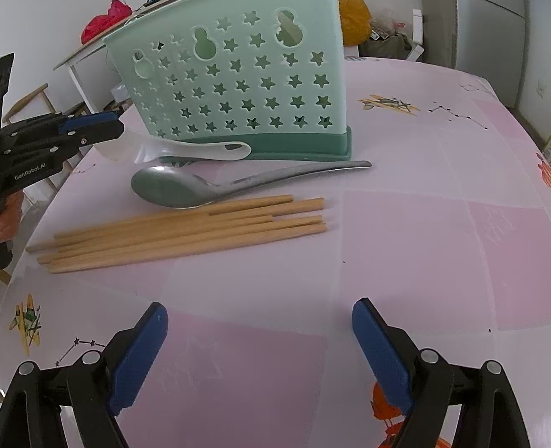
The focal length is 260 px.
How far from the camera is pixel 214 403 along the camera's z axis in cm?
9.8

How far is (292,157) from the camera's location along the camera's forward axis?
201mm

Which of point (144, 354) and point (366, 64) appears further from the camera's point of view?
point (366, 64)

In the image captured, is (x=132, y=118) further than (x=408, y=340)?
Yes

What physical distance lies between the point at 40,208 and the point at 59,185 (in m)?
0.22

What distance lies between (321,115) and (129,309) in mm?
183

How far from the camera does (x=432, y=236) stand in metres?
0.14

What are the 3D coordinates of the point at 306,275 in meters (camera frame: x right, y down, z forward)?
(0.017, 0.028, 0.137)

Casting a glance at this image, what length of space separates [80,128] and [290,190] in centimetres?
17.8

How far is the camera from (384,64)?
34.8 centimetres

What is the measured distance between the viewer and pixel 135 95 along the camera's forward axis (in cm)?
18.1

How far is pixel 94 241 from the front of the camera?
179mm

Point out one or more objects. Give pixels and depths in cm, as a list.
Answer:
- holder [235,84]: 16.4 cm
- metal spoon [185,187]: 17.6 cm
- chopsticks [185,232]: 16.7 cm

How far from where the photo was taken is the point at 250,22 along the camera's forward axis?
0.12 meters

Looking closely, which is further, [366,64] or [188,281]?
[366,64]

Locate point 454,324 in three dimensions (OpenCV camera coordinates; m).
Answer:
(0.093, 0.049, 0.102)

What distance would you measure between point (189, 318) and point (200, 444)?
69 mm

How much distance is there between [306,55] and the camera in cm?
13.7
